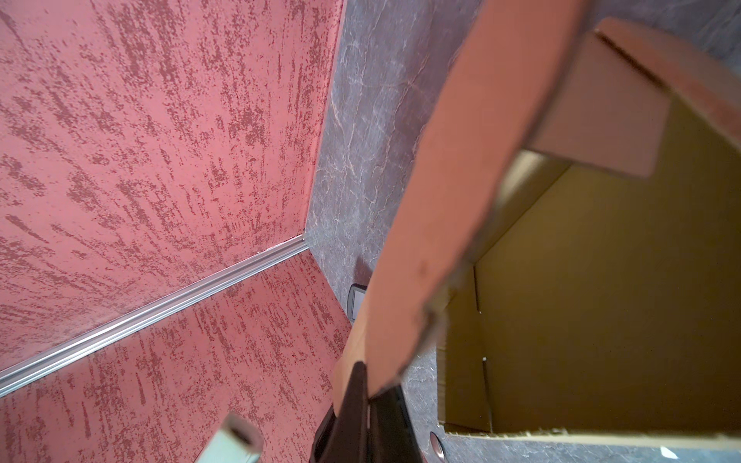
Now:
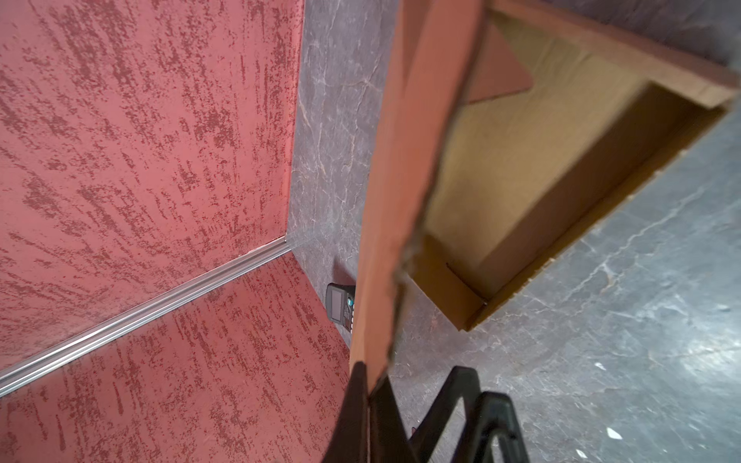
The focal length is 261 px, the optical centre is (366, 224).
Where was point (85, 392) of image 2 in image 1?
[109, 381]
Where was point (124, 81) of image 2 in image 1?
[169, 78]
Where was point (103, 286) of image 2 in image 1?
[131, 279]
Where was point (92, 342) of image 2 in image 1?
[117, 332]
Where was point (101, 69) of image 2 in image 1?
[149, 66]
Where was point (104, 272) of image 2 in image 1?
[133, 265]
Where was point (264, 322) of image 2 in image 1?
[281, 320]
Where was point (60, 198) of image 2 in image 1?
[100, 192]
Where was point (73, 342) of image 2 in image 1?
[99, 332]
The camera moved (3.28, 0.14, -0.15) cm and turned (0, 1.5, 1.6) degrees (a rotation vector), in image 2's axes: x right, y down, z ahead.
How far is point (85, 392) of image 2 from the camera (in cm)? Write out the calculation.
Same point in image 1: (109, 381)
Lens distortion: small, but non-square pixels can throw off triangulation
Estimated depth ≈ 53.0 cm
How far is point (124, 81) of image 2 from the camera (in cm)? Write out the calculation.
Same point in image 1: (169, 78)
Lens distortion: small, but non-square pixels can throw off triangulation
Estimated depth ≈ 27.0 cm
